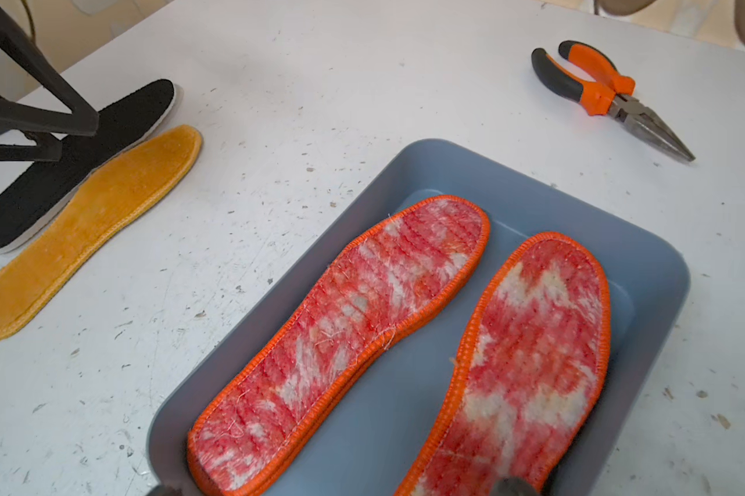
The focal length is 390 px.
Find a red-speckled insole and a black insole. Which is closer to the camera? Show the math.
Red-speckled insole: at (405, 266), depth ≈ 25.8 cm
Black insole: at (45, 184), depth ≈ 37.5 cm
Comparison: 25.8 < 37.5
Closer: red-speckled insole
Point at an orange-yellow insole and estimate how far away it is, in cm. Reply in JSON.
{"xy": [138, 177], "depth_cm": 35.9}
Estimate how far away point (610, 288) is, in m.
0.25
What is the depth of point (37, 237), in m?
0.35
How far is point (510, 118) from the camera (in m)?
0.35
